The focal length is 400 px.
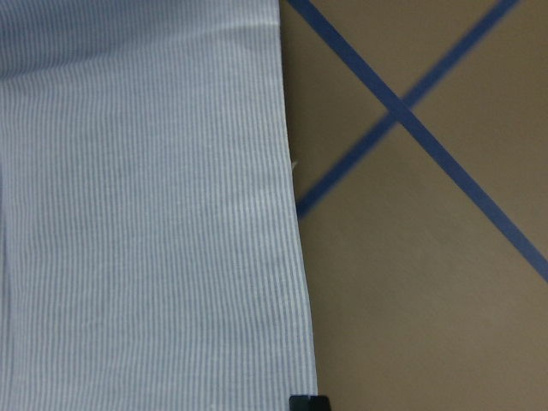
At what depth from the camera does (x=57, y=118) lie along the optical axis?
0.227 m

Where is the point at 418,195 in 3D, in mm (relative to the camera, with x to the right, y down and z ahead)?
(91, -5, 251)

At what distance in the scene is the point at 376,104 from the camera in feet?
0.805

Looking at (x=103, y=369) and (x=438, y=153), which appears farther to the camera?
(x=438, y=153)

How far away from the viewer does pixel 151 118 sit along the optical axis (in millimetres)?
231

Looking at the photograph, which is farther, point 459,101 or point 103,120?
point 459,101

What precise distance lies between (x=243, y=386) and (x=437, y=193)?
16.4cm

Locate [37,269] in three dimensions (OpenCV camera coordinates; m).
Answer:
(-0.136, 0.037, 0.226)

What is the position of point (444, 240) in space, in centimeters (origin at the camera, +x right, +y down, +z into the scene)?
(10.9, 2.3, 25.3)

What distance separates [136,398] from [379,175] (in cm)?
18.9

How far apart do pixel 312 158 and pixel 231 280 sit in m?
0.088

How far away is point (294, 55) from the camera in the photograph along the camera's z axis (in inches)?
9.41

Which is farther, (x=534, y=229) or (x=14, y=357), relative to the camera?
(x=534, y=229)

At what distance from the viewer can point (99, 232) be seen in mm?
230

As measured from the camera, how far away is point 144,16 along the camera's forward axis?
9.03 inches

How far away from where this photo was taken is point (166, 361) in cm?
21.7

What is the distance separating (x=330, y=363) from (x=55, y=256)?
0.177 meters

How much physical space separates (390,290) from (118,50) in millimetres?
219

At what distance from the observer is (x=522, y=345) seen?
26.3 cm

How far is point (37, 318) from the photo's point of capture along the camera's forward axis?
0.226m

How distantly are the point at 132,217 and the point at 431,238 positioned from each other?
0.185 m
